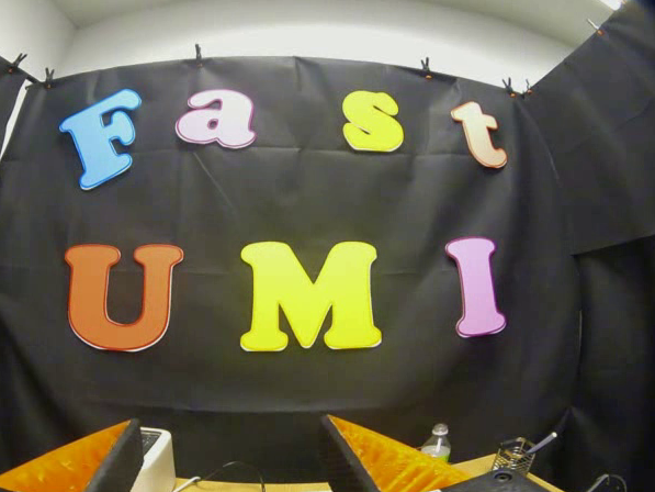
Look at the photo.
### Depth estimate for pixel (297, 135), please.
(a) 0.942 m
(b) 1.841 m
(a) 0.942 m

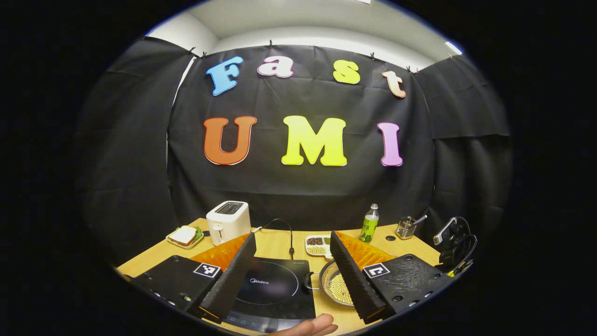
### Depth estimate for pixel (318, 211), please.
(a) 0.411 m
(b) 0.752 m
(b) 0.752 m

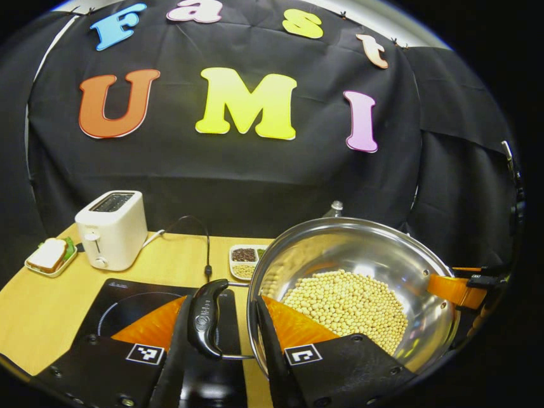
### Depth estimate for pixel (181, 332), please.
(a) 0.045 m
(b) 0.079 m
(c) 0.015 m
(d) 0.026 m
(b) 0.079 m

